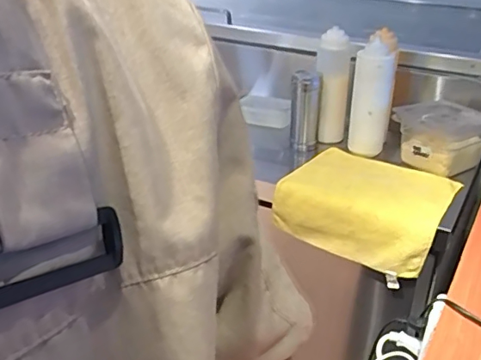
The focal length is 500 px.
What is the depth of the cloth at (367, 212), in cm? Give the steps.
Opposite edges: (275, 187), (436, 231)
True span: about 31.1 cm
Span in the image = sqrt((436 - 275)^2 + (231 - 187)^2) = 167 px
Distance = focal length * true span / span in the image = 500 * 31.1 / 167 = 93.1 cm
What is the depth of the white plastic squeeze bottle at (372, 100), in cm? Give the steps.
Opposite edges: (380, 29), (365, 157)
True span: about 25.5 cm
Span in the image = sqrt((380 - 365)^2 + (157 - 29)^2) = 129 px
Distance = focal length * true span / span in the image = 500 * 25.5 / 129 = 98.8 cm
